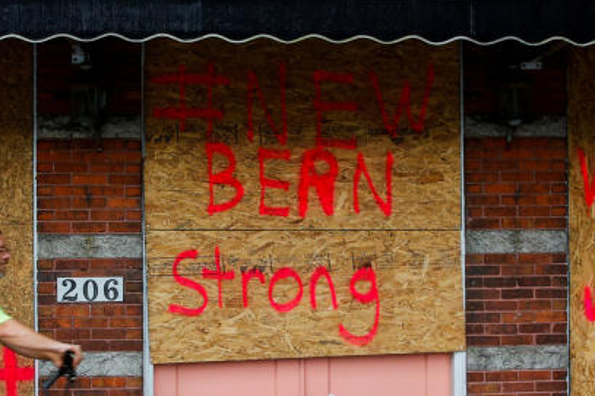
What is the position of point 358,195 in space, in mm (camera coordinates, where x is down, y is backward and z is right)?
(-19, -6885, 421)

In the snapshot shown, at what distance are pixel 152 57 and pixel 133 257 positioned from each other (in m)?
1.36

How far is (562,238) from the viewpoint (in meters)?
7.00

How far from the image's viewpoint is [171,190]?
6.69 m

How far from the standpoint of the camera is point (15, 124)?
21.8 ft

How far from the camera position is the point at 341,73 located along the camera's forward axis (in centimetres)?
688

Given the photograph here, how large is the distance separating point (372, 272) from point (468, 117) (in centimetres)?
127

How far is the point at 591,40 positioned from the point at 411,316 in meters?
2.23

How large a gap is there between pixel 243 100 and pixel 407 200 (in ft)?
4.35

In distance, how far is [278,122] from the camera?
6.82m

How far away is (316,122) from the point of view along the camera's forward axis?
6850 millimetres

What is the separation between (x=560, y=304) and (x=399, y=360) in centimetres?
118

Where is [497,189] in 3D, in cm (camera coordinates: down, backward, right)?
(-6, -698, 139)

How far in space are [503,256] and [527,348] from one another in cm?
66

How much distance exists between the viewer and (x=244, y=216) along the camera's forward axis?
6.77m

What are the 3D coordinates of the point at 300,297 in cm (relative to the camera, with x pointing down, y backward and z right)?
(69, -684, 2)

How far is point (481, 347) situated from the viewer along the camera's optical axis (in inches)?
274

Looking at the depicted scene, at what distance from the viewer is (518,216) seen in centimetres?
698
